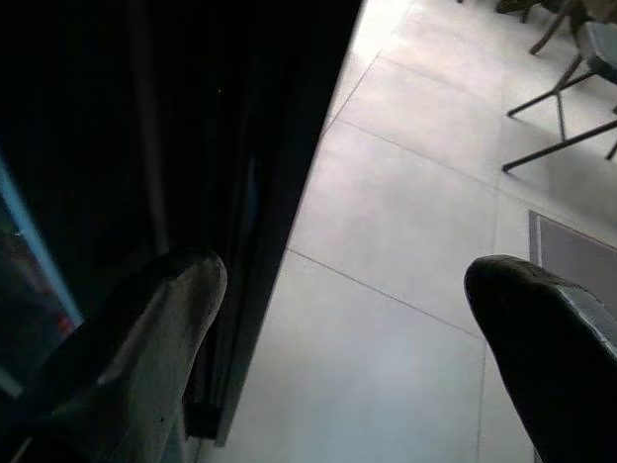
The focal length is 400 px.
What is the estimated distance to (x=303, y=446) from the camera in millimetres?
721

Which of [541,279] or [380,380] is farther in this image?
[380,380]

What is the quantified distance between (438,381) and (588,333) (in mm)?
880

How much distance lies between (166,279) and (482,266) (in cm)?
7.2

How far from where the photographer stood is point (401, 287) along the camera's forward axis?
3.130 ft

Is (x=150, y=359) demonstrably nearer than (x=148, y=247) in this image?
Yes

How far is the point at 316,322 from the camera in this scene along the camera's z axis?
86.1 cm

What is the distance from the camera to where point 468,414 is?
32.83 inches

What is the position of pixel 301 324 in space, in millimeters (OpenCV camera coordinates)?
(-16, 197, 849)

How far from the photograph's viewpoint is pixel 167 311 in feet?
0.23

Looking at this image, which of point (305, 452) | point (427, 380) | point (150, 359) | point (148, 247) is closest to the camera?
point (150, 359)

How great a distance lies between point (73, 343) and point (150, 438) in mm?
22

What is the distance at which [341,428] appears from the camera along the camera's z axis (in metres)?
0.76

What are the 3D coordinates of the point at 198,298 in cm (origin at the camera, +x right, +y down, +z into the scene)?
(-2.5, 1.5, 9.0)

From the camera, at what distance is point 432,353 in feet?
2.91

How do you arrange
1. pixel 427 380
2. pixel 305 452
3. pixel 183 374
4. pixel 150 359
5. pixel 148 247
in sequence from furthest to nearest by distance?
1. pixel 427 380
2. pixel 305 452
3. pixel 148 247
4. pixel 183 374
5. pixel 150 359

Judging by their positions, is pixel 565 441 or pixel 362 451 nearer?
pixel 565 441

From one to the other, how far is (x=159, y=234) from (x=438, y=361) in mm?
869

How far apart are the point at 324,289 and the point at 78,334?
85.3 cm

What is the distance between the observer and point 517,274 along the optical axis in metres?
0.08

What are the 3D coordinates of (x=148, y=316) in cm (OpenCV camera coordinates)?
(-2.6, 1.4, 6.6)

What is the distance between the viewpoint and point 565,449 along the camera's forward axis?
69 mm

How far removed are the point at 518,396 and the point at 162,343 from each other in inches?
2.81
